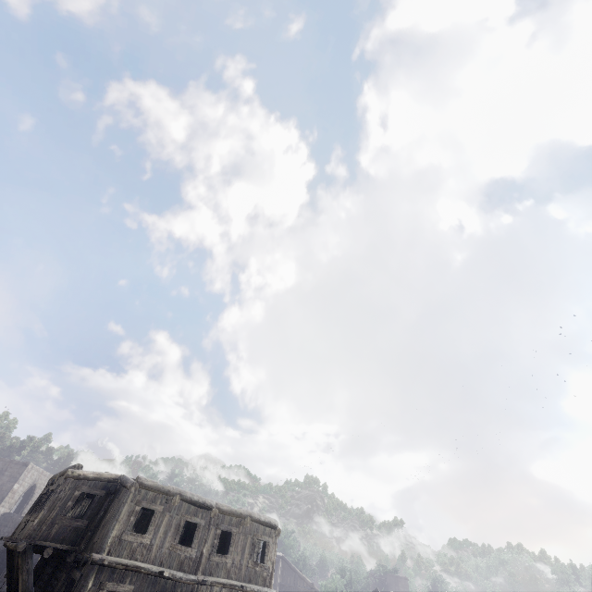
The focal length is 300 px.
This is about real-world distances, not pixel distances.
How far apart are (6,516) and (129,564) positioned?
108 ft

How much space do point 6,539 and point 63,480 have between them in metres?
2.45

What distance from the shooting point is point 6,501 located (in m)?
31.8

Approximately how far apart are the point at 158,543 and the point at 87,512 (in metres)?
3.73

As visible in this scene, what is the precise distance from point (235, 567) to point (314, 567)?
56.2 m

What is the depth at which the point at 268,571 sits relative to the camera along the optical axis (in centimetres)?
1599

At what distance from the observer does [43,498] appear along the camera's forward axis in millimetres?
14891

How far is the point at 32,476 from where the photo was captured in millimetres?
34594

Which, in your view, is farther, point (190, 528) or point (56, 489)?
point (190, 528)

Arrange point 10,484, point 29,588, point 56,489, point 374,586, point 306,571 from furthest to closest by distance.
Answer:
point 374,586 > point 306,571 > point 10,484 > point 56,489 > point 29,588

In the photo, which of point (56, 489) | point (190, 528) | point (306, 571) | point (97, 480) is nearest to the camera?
point (56, 489)

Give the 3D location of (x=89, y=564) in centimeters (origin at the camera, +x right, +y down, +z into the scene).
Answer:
(-829, 1077, 1187)

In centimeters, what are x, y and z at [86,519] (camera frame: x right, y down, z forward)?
(-973, 1037, 1374)

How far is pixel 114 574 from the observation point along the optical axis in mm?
11906

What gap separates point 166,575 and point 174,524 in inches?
74.1

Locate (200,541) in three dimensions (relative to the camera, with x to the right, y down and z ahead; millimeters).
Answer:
(-4695, 12043, 14516)

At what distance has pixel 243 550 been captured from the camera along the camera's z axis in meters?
15.6

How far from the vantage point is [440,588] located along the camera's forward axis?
2884 inches

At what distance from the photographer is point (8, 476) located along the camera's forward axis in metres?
32.9

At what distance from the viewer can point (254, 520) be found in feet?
54.8

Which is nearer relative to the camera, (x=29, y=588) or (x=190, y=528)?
(x=29, y=588)

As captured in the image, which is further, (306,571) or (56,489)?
(306,571)

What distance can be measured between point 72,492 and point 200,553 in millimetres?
6692
